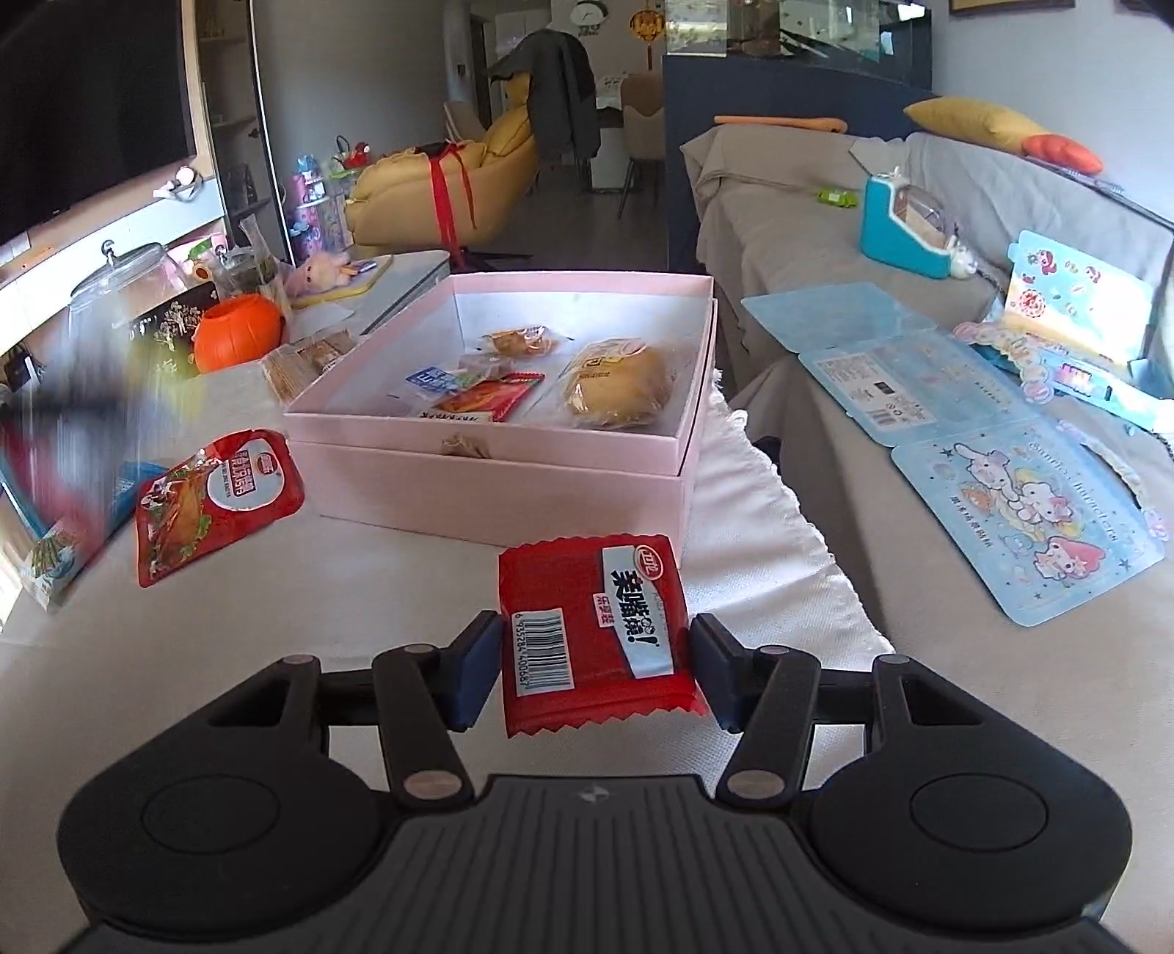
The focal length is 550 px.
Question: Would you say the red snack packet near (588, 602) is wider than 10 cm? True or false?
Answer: False.

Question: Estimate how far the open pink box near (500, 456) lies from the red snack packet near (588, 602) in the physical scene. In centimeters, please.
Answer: Roughly 10.9 cm.

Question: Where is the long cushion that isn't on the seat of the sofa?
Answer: It is resting on top of the sofa's backrest, next to a smaller orange-red object.

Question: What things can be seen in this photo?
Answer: In view are a gripper holding a snack packet, a box with wrapped snacks in it, another packet on the table, a pumpkin-shaped container, a sofa with cartoon-printed plastic sheets on it, an armchair, a wall clock and a large dark screen.

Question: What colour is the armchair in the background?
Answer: The armchair is yellow.

